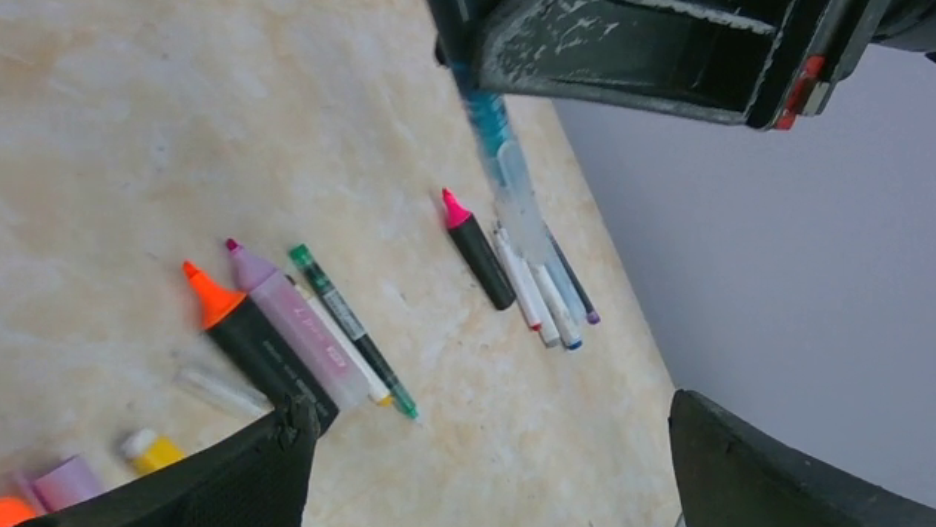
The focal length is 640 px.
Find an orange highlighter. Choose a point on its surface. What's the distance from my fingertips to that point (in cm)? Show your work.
Where the fingertips would meet: at (497, 407), depth ≈ 14.9 cm
Orange highlighter: at (239, 330), depth ≈ 28.6 cm
Forward = object depth - fingertip depth = 28.6 - 14.9 = 13.7 cm
Right of the fingertips ≈ -11.5 cm
Down from the fingertips ≈ -1.6 cm
Straight-line distance = √(forward² + right² + down²) = √(13.7² + (-11.5)² + (-1.6)²) = 18.0 cm
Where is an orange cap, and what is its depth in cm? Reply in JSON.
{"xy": [217, 297], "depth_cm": 28.5}
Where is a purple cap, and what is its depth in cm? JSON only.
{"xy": [68, 486], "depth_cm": 20.8}
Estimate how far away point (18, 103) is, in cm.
25.3
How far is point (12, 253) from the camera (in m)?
0.23
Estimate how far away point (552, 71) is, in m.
0.15
